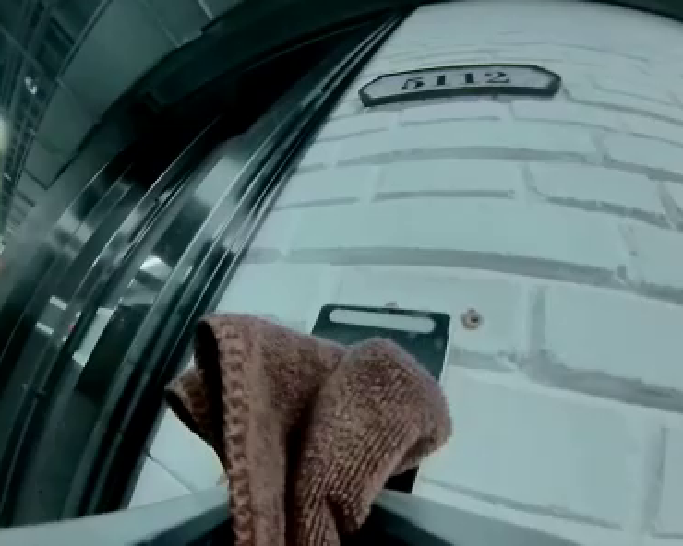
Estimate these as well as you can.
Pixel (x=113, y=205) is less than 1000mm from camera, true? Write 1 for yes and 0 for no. 0
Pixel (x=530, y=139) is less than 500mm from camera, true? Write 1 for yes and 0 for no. 1
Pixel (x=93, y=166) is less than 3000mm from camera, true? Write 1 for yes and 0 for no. 1
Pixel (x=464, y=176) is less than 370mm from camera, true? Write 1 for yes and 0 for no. 1
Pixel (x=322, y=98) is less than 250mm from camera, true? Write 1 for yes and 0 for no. 0
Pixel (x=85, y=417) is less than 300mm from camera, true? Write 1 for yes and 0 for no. 1
